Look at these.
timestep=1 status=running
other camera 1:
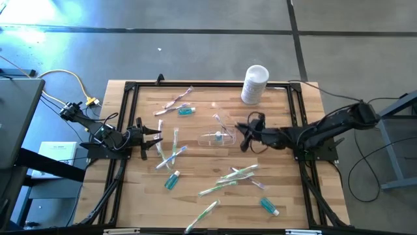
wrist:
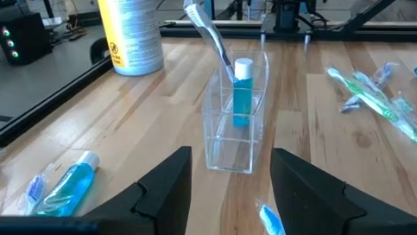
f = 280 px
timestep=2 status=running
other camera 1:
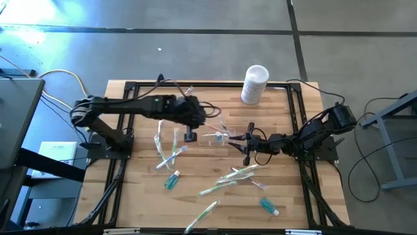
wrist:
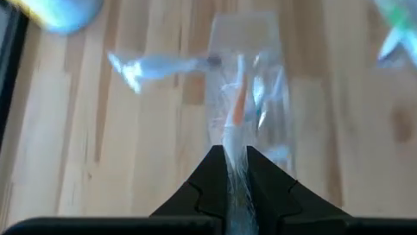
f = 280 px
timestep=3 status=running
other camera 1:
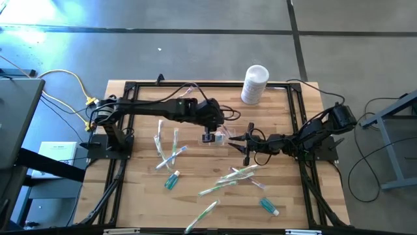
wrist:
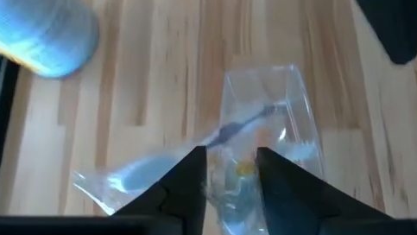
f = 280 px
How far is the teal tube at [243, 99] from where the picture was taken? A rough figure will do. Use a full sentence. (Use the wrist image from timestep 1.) The teal tube at [243, 99] is at a depth of 0.37 m.
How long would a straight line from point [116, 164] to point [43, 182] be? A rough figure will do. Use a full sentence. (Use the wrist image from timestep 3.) Measured point to point, point [116, 164] and point [43, 182] are 0.09 m apart.
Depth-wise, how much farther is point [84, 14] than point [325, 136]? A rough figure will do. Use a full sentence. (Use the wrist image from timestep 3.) Relative to point [325, 136], point [84, 14] is further back by 0.06 m.
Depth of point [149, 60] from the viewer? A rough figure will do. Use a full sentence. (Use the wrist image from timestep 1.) The distance between the lens and point [149, 60] is 0.58 m.
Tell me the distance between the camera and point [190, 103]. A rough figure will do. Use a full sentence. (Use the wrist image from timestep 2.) Relative to the camera, point [190, 103] sits at a depth of 0.32 m.
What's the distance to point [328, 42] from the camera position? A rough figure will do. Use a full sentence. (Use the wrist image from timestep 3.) The estimated depth of point [328, 42] from the camera is 0.28 m.
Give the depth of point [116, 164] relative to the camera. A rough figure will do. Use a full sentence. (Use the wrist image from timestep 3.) The photo places point [116, 164] at a depth of 0.29 m.
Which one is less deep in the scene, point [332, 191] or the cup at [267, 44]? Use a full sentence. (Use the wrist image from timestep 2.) From the camera's viewpoint, the closer of point [332, 191] and the cup at [267, 44] is point [332, 191].
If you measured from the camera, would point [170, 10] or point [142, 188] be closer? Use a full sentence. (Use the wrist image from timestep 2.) Comparing how far point [170, 10] and point [142, 188] are from the camera, the nearer is point [142, 188].
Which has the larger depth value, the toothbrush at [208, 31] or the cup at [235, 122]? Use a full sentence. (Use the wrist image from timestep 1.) Seen from the camera, of the toothbrush at [208, 31] and the cup at [235, 122] the further one is the cup.
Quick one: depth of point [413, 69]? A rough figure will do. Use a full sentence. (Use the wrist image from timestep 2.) The camera depth at point [413, 69] is 0.29 m.
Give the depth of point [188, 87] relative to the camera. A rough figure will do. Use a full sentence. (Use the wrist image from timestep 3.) The camera sees point [188, 87] at a depth of 0.30 m.
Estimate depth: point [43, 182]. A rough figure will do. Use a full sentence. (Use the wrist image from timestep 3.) Point [43, 182] is at a depth of 0.31 m.
